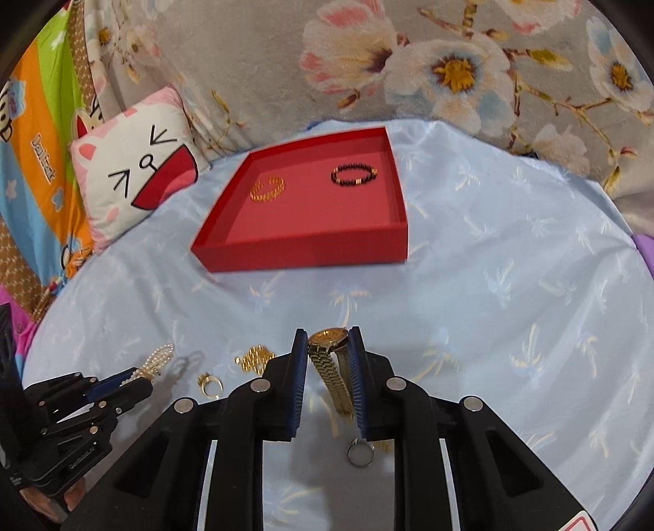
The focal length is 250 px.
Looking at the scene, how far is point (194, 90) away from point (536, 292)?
0.743 meters

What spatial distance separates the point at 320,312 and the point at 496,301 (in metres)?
0.171

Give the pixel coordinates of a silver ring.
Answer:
(360, 452)

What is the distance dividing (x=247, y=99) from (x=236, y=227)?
31.1 centimetres

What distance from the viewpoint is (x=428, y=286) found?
22.9cm

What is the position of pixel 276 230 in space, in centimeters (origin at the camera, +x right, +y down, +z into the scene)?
(-6.8, -5.7, 32.3)

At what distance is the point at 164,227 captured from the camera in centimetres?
42.3

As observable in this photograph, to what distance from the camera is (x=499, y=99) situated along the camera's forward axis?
254 millimetres

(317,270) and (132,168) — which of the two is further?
(132,168)

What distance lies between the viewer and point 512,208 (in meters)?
0.252

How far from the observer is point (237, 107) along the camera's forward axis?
0.440 meters

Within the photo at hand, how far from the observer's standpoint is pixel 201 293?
0.915 feet

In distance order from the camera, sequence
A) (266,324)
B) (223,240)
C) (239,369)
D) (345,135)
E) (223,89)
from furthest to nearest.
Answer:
(223,89) → (345,135) → (223,240) → (266,324) → (239,369)

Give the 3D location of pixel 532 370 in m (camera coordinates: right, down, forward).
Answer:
(0.168, 0.079, 0.147)

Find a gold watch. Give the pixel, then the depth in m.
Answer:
[330,360], 0.117 m

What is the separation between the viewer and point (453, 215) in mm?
278

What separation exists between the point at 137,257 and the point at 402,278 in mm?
448

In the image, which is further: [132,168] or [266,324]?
[132,168]

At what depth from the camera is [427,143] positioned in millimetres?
344
